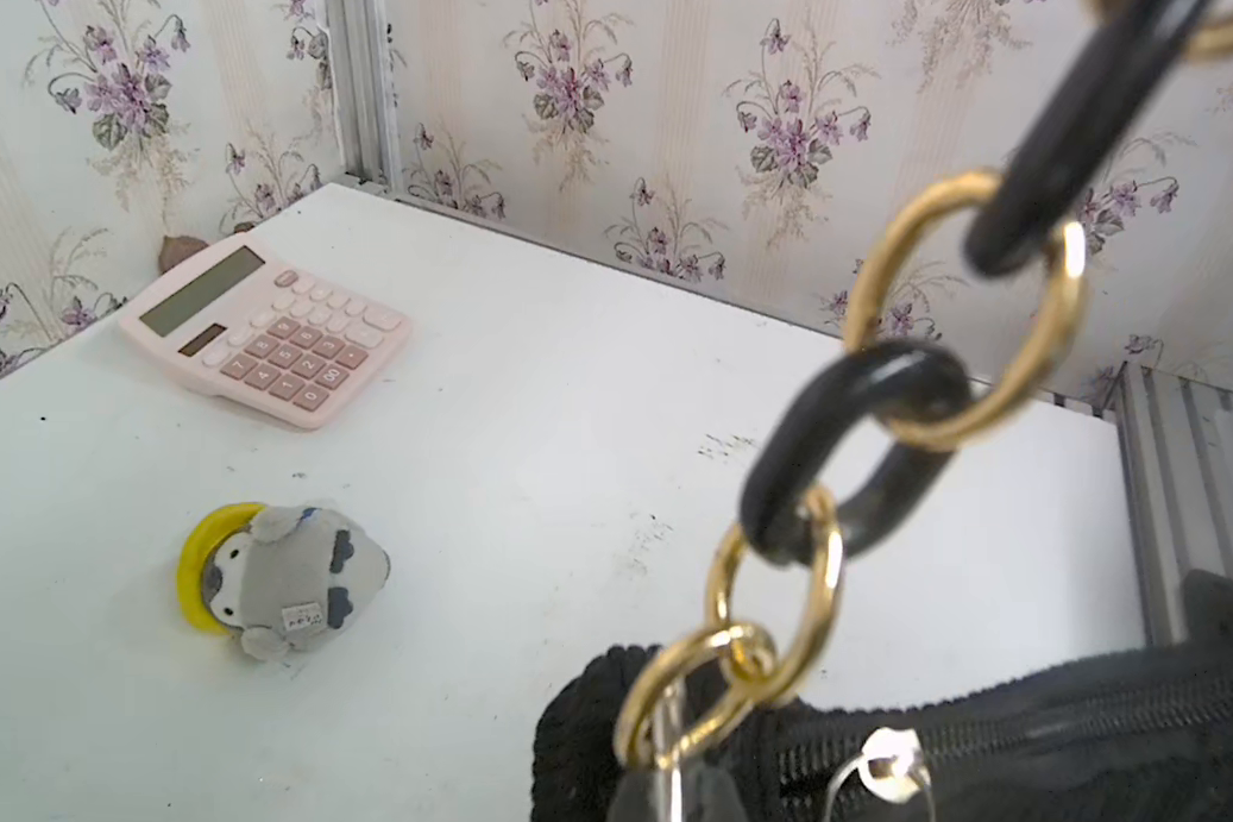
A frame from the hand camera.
Q: Of the soft toy and the pink calculator, which is physically wider?
A. the pink calculator
B. the soft toy
A: A
Q: would the pink calculator travel farther from the camera or closer to it on its way to the soft toy?
A. closer
B. farther
A: A
Q: On the screen, which way vertically is the pink calculator from the soft toy? Up or down?
A. up
B. down
A: A
Q: Identify the direction, left or right, in which the pink calculator must move to be horizontally centred in the picture.
A. left
B. right
A: B
